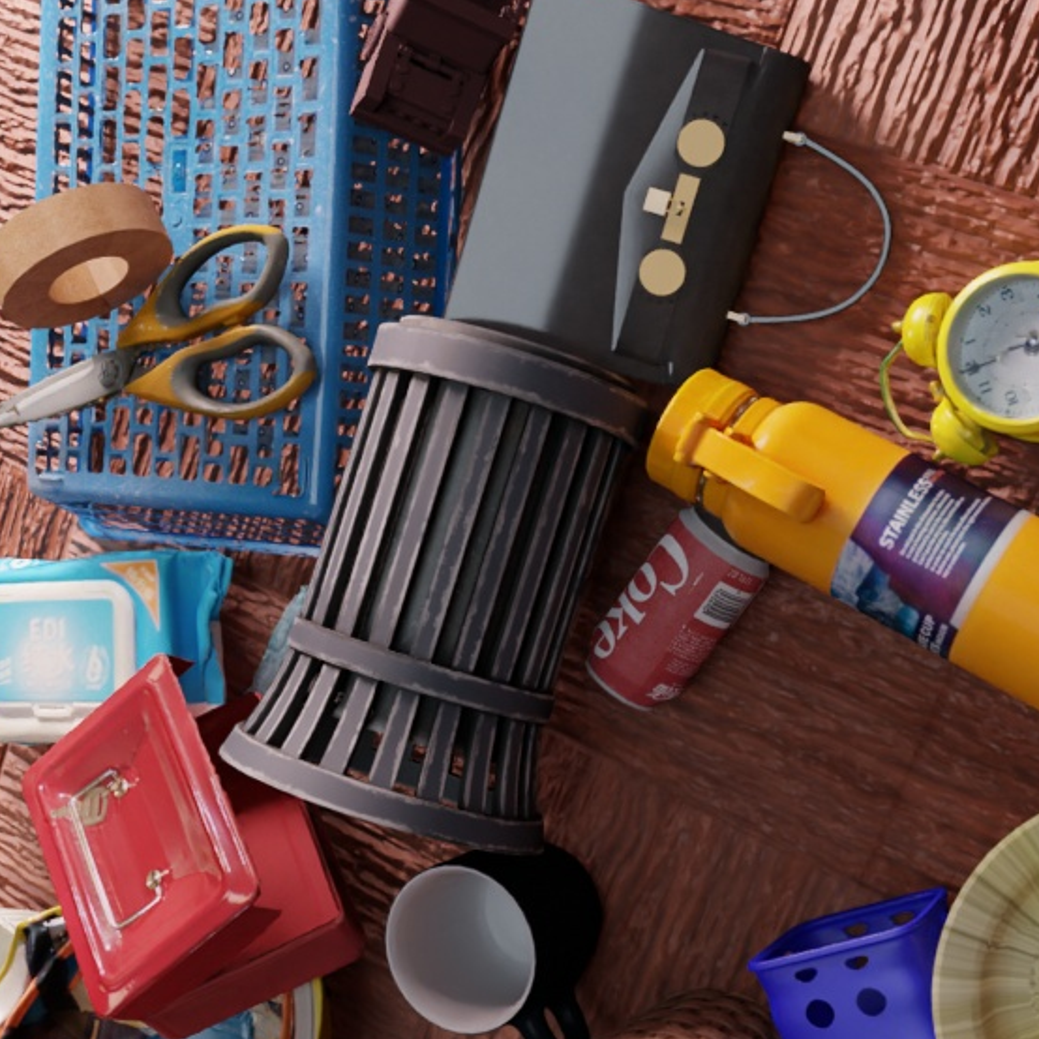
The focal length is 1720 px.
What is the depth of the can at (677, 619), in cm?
85.5
